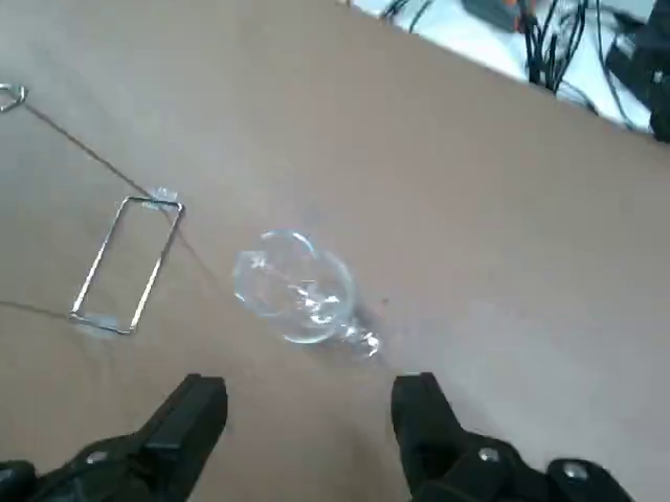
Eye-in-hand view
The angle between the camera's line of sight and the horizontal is 62 deg.
